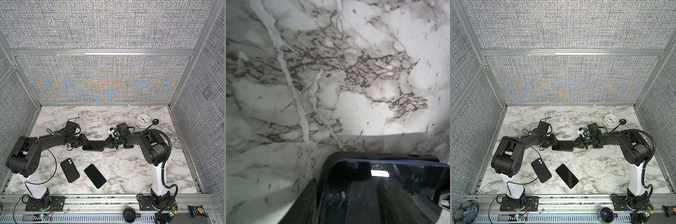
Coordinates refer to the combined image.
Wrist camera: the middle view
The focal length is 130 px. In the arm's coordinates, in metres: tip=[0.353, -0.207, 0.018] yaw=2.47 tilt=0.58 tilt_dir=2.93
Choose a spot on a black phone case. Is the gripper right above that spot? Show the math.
Black phone case: at (327, 164)
Going straight down, the gripper lands at: (345, 187)
Offset right in the image: about -0.011 m
Offset up in the image: about 0.017 m
Image right, in the arm's axes = (cos(yaw), sin(yaw)) = (cos(2.47), sin(2.47)) = (-0.783, 0.622)
Image up, in the arm's axes = (-sin(yaw), cos(yaw)) = (-0.622, -0.783)
Move = offset right * image right + offset up * image up = -0.011 * (-0.783, 0.622) + 0.017 * (-0.622, -0.783) = (-0.002, -0.020) m
Goal = tip + move = (0.353, -0.207) + (-0.002, -0.020) = (0.351, -0.227) m
Distance to move = sqrt((-0.002)^2 + (-0.020)^2) = 0.02010 m
Lined up (within 0.02 m)? 0.02010 >= 0.02, so no
